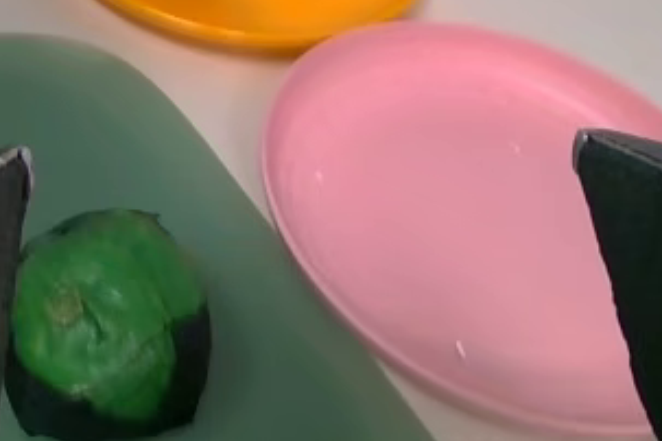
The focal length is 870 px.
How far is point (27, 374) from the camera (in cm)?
20.5
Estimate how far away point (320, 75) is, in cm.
36.3
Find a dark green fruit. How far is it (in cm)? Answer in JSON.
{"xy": [112, 335], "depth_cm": 20.3}
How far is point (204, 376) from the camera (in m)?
0.222
